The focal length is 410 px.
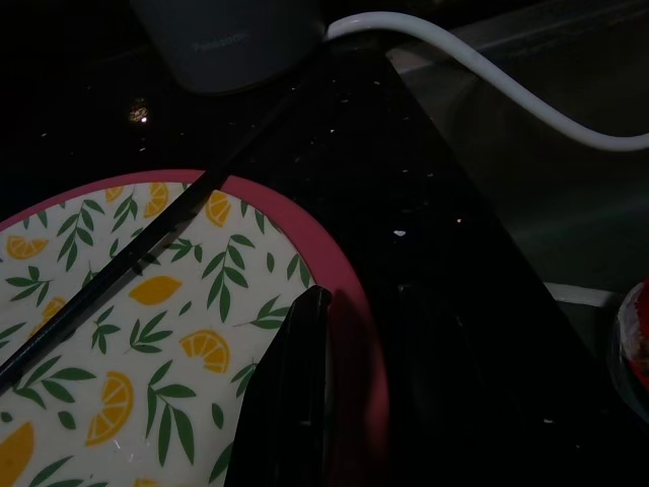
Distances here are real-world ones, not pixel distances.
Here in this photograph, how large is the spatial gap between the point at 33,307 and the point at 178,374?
7.9 centimetres

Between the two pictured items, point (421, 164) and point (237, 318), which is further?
point (421, 164)

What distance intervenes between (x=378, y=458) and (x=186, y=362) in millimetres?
74

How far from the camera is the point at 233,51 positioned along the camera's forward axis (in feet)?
0.798

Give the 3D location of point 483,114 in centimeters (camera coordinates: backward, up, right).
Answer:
(-29.6, 9.3, 11.1)

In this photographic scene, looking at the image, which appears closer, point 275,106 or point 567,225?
point 275,106

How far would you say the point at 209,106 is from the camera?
0.864ft

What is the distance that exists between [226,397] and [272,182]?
10.8cm

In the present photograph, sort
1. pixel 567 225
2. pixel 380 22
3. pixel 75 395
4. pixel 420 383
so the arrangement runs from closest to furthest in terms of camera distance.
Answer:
pixel 420 383 → pixel 75 395 → pixel 380 22 → pixel 567 225

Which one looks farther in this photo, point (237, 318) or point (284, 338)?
point (237, 318)

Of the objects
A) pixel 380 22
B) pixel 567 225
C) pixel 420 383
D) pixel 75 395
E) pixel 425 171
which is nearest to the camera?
pixel 420 383

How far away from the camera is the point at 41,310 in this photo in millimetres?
165

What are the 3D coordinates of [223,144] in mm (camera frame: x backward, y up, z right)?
(-233, 55, -59)

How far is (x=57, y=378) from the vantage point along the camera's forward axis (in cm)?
14.4

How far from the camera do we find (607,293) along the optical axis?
33.5cm

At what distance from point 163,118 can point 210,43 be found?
0.058m

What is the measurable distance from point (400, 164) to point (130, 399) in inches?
5.62

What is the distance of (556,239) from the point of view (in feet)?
1.282

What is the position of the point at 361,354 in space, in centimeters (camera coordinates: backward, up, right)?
(-10.6, -2.9, 0.9)

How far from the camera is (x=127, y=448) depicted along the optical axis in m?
0.124

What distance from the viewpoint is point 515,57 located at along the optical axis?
291mm

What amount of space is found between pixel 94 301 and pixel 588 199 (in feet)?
1.303

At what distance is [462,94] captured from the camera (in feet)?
0.940
